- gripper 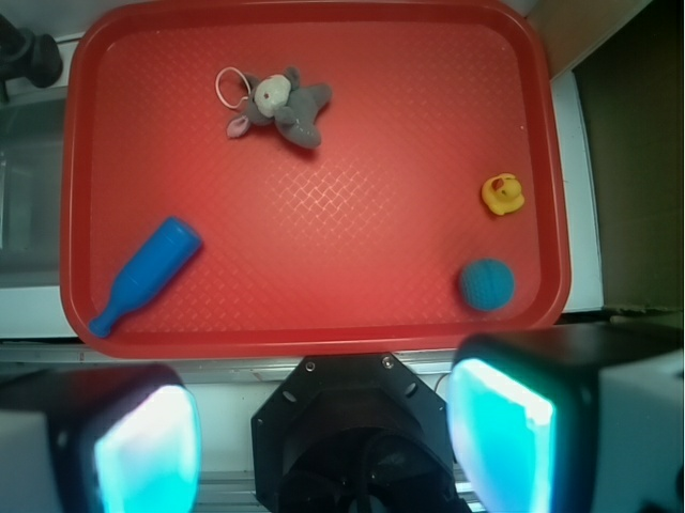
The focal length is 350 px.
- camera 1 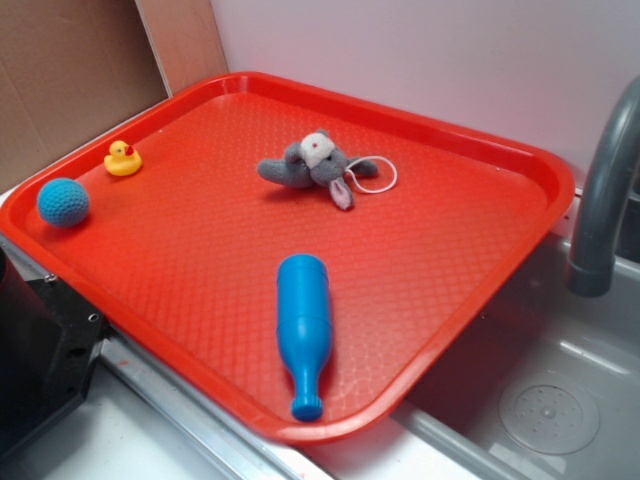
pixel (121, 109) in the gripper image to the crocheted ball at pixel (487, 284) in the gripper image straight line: 327 millimetres
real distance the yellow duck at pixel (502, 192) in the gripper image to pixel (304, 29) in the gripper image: 215 millimetres
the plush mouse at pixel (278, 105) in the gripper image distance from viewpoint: 249 millimetres
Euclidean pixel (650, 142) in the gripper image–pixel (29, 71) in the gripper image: 507 millimetres
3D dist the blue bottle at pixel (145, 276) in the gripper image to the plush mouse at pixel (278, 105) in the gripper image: 157 millimetres
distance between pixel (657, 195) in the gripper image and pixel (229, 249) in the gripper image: 324 millimetres
